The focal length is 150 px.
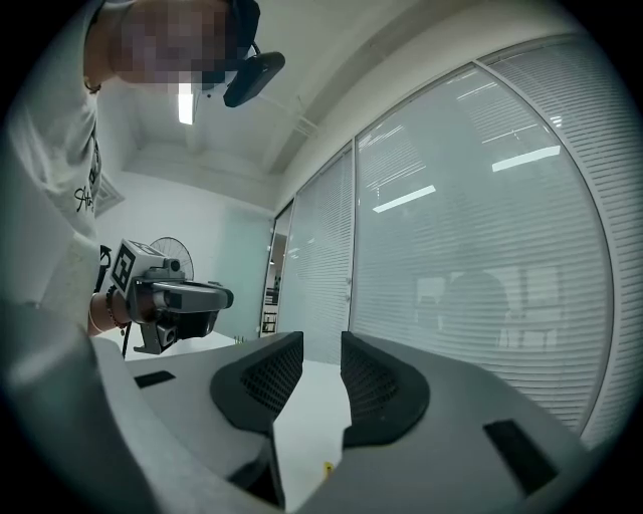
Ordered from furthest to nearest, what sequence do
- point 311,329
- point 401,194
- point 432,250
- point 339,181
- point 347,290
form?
point 339,181 > point 311,329 > point 347,290 > point 401,194 > point 432,250

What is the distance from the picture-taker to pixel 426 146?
565mm

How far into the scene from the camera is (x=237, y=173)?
2.407 metres

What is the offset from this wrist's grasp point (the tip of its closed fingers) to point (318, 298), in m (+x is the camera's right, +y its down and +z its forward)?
(-0.021, 0.236, 0.951)

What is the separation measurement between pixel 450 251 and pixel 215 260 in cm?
264.3

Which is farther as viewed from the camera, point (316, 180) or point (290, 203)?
point (290, 203)

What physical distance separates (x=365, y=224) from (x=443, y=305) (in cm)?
57.5

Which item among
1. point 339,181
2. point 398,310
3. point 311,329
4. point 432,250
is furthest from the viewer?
point 339,181

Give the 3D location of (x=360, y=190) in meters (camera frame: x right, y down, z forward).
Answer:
(0.245, -0.448, 0.933)

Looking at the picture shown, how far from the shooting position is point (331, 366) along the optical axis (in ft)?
1.742

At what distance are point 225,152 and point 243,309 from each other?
2.921m

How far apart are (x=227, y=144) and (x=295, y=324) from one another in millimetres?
3175

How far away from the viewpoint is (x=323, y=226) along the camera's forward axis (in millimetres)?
1216

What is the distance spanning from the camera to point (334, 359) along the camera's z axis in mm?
803

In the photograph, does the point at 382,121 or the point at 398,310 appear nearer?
the point at 398,310

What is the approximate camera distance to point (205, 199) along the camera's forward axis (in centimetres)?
203.3

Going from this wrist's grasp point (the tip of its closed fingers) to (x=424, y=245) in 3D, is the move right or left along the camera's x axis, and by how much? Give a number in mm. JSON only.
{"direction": "right", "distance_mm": 418}

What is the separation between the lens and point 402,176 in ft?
2.221

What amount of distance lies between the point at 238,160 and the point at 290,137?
1160 millimetres

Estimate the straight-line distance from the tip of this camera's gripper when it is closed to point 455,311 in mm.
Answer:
558

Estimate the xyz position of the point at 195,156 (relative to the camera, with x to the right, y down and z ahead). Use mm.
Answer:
(-2320, -1863, 1954)

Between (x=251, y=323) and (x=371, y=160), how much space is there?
2632 mm

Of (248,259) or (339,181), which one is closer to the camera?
(339,181)

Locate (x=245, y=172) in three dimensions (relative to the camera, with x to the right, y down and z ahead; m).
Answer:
(-1.481, -1.653, 2.495)

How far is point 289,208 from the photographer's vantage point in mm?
2197

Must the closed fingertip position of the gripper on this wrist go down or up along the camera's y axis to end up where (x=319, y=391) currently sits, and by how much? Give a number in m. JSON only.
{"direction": "down", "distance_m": 0.345}

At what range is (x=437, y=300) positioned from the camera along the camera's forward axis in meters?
0.463
